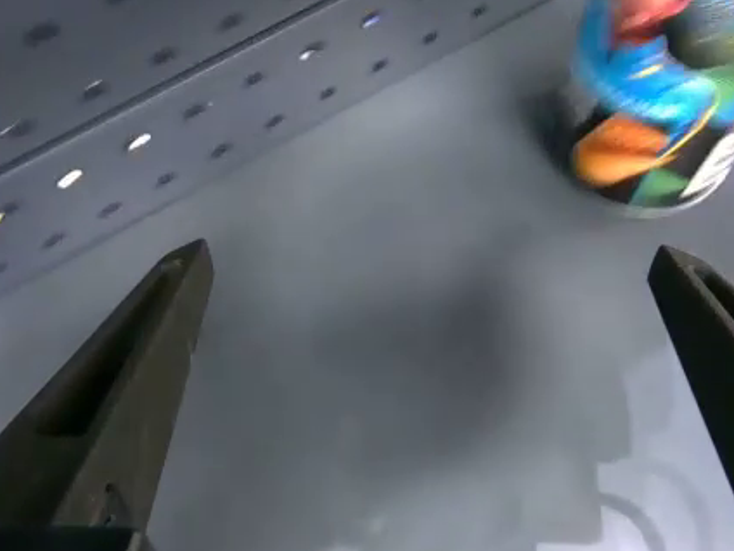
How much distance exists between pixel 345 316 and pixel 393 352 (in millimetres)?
25

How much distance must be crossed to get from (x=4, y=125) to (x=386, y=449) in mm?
179

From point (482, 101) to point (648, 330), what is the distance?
12.4cm

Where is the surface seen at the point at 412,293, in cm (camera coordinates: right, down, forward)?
(1.9, 0.7, 22.5)

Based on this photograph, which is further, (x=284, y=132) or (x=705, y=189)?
(x=284, y=132)

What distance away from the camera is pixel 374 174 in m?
0.253

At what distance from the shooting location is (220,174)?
26.4cm

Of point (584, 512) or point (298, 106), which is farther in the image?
point (298, 106)

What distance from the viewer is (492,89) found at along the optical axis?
0.259 m

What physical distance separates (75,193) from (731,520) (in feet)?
0.881

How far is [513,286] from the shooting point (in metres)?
0.219

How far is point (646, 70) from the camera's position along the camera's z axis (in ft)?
0.539

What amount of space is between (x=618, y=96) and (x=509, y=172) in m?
0.067

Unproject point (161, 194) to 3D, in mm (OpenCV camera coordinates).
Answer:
(-91, -36, 259)

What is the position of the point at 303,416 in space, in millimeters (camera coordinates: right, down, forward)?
(-23, 52, 212)

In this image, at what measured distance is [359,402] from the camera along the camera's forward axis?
0.210m

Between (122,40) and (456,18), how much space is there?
0.142 metres

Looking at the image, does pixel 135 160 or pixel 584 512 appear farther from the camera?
pixel 135 160

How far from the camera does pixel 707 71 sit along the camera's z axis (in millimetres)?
155

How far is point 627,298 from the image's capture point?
20.8cm

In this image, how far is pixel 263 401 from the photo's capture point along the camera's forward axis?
0.713ft
